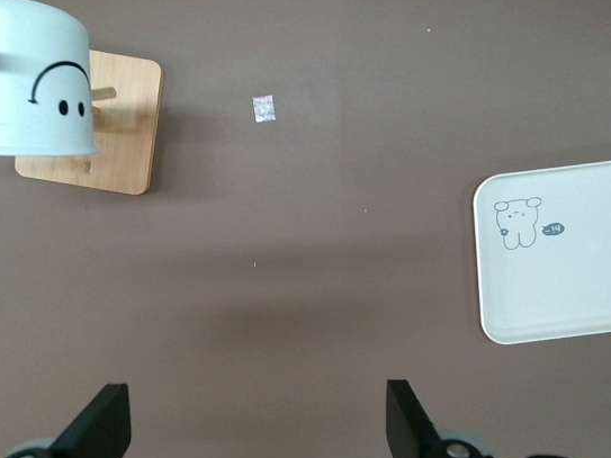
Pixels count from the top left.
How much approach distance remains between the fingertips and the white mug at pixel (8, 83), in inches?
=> 3.3in more.
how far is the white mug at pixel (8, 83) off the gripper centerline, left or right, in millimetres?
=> 143mm left, approximately.
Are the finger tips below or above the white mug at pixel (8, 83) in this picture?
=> In the picture, the finger tips are below the white mug at pixel (8, 83).
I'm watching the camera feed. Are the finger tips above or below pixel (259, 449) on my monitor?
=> In the 2D image, the finger tips are above pixel (259, 449).
